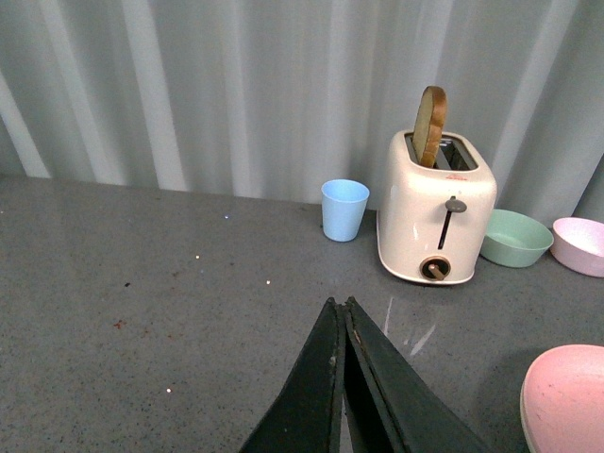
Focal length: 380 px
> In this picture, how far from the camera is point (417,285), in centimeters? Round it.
54 centimeters from the camera.
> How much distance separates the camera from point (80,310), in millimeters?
It's about 472 millimeters away.
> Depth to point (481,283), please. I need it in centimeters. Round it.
Estimated at 55 centimeters.
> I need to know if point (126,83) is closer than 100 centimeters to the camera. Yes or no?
yes
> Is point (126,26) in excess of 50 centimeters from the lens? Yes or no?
yes
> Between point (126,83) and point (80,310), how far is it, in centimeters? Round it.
Somewhere around 42 centimeters.
